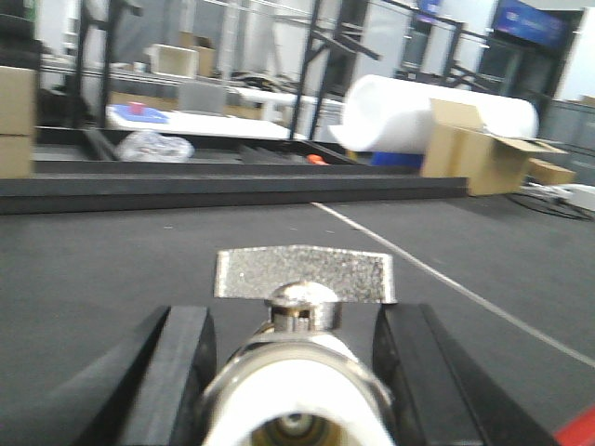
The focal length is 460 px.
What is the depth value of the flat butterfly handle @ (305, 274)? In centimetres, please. 11.9 cm from the camera.
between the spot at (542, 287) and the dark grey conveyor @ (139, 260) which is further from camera It would be the spot at (542, 287).
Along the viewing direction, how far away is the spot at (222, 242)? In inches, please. The camera is 39.5 in from the spot at (222, 242).
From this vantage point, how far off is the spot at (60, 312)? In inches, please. Roughly 26.8 in.
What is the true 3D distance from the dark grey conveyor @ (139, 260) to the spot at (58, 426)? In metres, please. I get 0.839 m.
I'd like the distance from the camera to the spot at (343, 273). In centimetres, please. Close to 12.1 cm.
